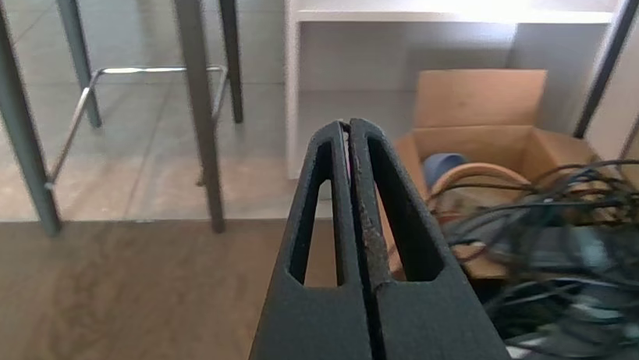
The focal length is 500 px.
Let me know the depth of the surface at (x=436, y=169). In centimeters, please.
It's roughly 94.7 centimeters from the lens.
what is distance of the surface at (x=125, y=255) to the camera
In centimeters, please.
It's 101.4 centimeters away.
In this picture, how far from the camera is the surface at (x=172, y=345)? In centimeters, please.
Estimated at 87.0 centimeters.
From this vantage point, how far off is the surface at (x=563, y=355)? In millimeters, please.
Looks like 522 millimeters.
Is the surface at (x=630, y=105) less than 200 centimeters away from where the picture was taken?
yes
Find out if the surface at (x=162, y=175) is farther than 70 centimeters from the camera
yes
